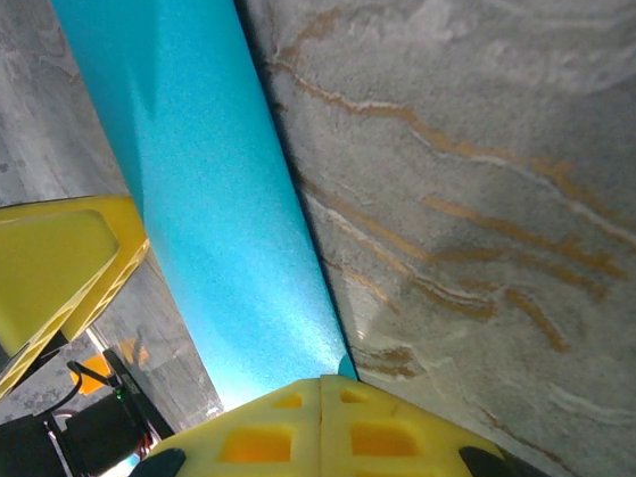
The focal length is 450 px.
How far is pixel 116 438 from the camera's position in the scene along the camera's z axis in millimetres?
416

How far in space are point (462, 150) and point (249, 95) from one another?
0.040 m

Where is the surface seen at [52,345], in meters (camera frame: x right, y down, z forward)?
(-0.103, 0.042, 0.172)

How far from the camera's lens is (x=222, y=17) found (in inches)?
2.78

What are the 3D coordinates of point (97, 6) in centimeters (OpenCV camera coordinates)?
(-5.6, -5.9, 11.1)

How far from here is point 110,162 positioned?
173mm

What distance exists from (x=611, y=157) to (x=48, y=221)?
13.2 cm

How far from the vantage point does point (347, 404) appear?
0.078 metres

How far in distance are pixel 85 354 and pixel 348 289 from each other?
0.758 meters

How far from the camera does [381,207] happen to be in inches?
2.47

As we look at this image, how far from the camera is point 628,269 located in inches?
1.58

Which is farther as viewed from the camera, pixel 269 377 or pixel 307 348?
pixel 269 377

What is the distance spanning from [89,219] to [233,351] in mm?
58

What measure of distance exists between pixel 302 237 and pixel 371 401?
0.031m

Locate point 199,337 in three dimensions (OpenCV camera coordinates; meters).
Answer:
(-0.042, 0.035, 0.158)

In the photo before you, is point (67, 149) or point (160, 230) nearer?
point (160, 230)

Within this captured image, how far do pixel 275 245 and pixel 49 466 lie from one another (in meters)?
0.414

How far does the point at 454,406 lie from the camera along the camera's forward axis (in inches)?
2.66

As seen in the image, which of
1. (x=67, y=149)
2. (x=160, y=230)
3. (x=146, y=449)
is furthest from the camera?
(x=146, y=449)

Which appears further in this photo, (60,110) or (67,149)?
(67,149)

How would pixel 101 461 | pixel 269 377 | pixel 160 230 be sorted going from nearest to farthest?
pixel 269 377
pixel 160 230
pixel 101 461

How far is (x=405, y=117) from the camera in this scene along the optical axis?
0.053m

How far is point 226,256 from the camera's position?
0.109m
